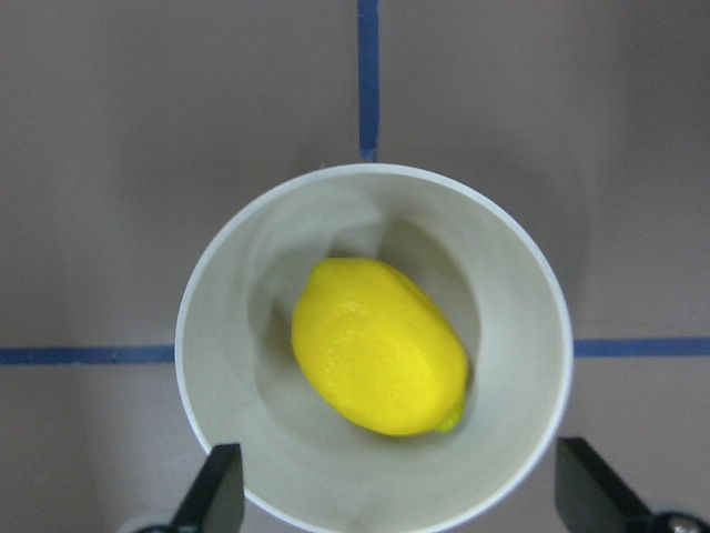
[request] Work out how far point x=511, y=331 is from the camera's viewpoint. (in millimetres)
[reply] roughly 233 mm
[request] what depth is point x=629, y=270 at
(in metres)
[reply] roughly 0.256 m
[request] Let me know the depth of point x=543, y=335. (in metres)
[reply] roughly 0.207 m
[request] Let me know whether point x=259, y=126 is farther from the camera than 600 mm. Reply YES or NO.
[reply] NO
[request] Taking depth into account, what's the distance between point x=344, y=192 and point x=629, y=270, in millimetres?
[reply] roughly 151 mm
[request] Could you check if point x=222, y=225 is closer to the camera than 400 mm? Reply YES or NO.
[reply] YES
